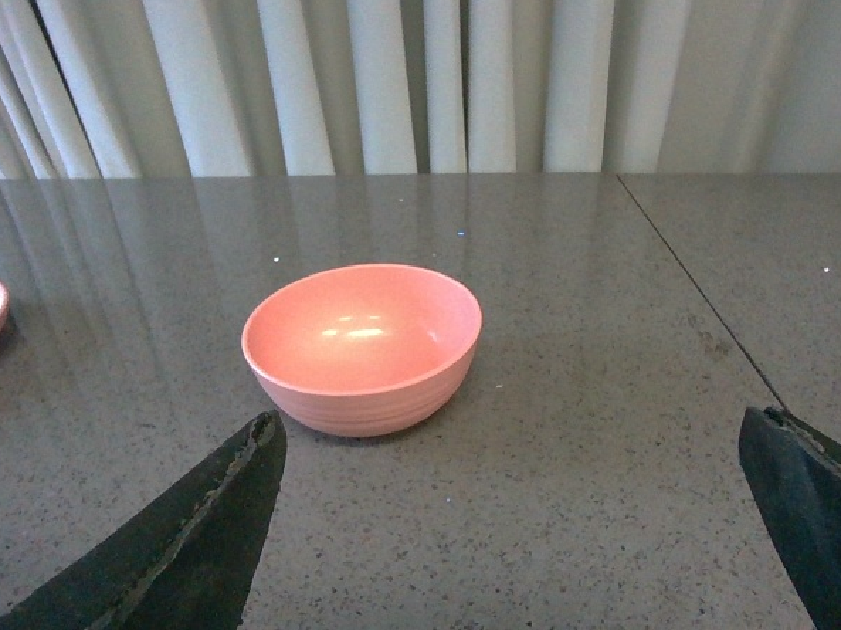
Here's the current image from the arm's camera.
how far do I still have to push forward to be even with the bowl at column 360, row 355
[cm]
About 23.1 cm
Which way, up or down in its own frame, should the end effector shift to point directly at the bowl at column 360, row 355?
Down
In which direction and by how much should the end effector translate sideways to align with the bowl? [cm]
6.8 cm to the left
